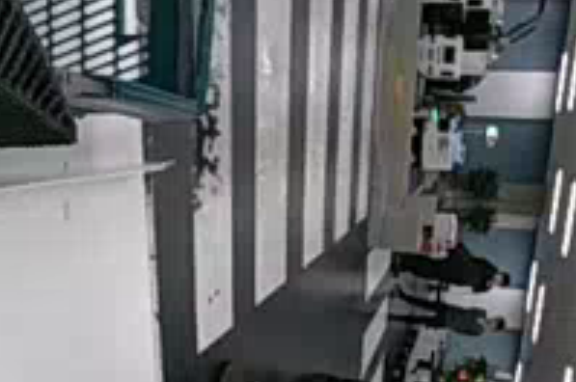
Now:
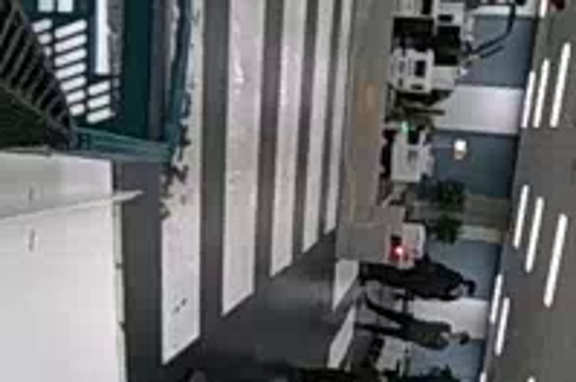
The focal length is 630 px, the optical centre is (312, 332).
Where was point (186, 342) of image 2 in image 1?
[220, 332]
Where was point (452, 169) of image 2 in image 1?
[485, 157]
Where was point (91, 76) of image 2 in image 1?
[119, 37]
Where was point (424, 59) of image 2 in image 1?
[453, 45]
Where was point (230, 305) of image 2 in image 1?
[263, 294]
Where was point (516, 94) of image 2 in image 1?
[549, 77]
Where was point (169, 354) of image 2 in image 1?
[203, 345]
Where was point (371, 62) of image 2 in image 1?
[400, 49]
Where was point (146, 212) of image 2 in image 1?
[178, 203]
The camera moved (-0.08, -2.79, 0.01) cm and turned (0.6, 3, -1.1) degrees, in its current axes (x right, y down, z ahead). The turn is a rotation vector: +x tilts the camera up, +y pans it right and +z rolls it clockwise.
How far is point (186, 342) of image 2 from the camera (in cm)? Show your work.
In image 1: (220, 332)
Lens distortion: small
With the camera's turn undone = (220, 332) rotated by (-0.6, -3, 1.1) degrees = (186, 337)
Parallax in y = 337 - 342 = -5 px, too small to triangulate
Estimated depth ~ 294.0 cm
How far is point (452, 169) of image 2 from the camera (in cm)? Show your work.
In image 1: (485, 157)
Lens distortion: small
With the camera's turn undone = (485, 157) rotated by (-0.6, -3, 1.1) degrees = (453, 169)
Parallax in x = 453 - 452 = 1 px, too small to triangulate
Estimated depth ~ 1342.2 cm
